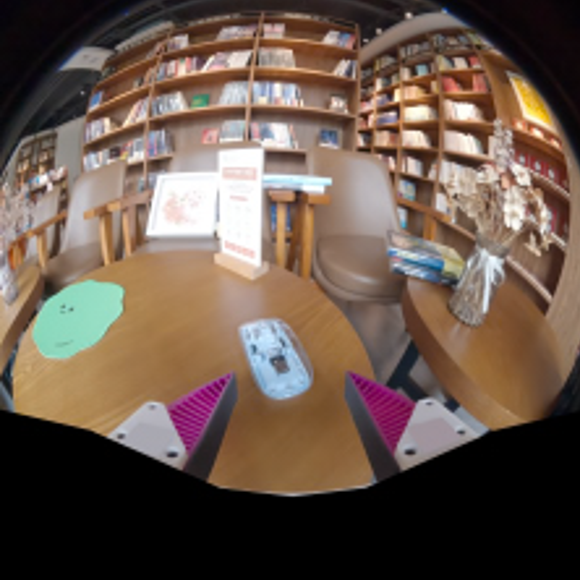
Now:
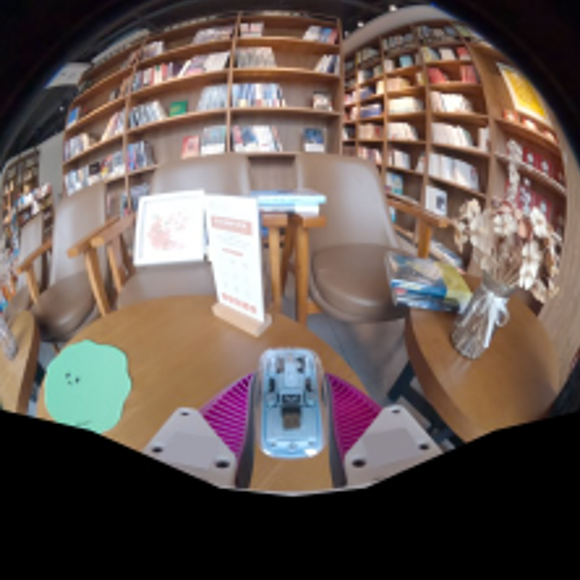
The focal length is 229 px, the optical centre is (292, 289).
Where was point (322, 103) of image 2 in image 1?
[339, 105]
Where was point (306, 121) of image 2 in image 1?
[323, 122]
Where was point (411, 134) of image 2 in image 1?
[424, 141]
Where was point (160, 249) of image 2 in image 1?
[173, 223]
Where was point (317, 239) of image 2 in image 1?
[324, 227]
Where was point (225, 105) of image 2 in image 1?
[246, 101]
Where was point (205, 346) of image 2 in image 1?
[201, 284]
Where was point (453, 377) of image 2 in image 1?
[451, 337]
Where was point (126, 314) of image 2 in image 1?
[132, 262]
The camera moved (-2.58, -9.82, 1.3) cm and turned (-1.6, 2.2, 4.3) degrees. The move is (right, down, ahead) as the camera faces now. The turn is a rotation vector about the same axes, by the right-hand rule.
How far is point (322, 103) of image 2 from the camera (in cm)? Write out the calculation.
In image 1: (339, 105)
Lens distortion: too large to triangulate
Depth ≈ 138.8 cm
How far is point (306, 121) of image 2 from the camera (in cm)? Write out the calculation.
In image 1: (323, 122)
Lens distortion: too large to triangulate
Depth ≈ 163.0 cm
